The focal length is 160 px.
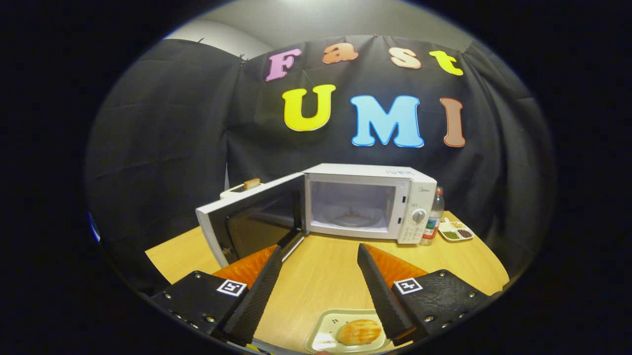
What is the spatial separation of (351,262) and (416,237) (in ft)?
0.71

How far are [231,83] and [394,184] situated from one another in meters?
1.26

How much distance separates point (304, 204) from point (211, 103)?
96.6 centimetres

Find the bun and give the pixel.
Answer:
(359, 332)

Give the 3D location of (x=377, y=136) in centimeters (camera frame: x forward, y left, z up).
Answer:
(70.3, -27.0, 25.9)

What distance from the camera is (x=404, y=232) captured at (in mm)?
410

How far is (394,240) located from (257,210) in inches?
17.19

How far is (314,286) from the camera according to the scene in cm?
30.5

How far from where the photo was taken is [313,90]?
0.76 m

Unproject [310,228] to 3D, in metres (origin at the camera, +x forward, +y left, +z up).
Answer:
(0.521, 0.034, -0.171)

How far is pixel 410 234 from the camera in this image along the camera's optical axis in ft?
1.34

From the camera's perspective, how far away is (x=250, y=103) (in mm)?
883

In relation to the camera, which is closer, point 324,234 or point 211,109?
point 324,234

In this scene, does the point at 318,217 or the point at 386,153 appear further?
the point at 386,153

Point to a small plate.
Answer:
(323, 327)

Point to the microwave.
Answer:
(368, 202)

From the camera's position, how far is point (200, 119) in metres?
0.70

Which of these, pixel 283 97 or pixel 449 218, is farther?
pixel 283 97

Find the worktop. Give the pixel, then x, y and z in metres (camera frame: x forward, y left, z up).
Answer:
[321, 276], at (0.339, -0.002, -0.262)

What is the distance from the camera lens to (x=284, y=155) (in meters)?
0.89

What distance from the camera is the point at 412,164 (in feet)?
2.21
